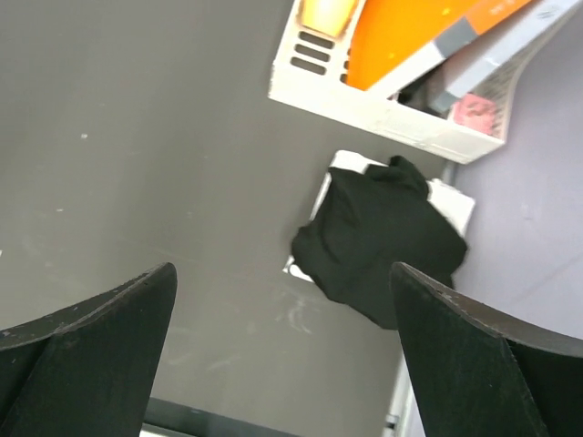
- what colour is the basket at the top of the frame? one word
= White
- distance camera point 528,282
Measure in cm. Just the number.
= 39.7
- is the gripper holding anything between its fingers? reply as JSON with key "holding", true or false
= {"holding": false}
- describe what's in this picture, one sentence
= A gripper with two dark fingers is over a grey surface, with a crumpled black cloth lying on something flat and white, near a white basket holding orange items and boxes.
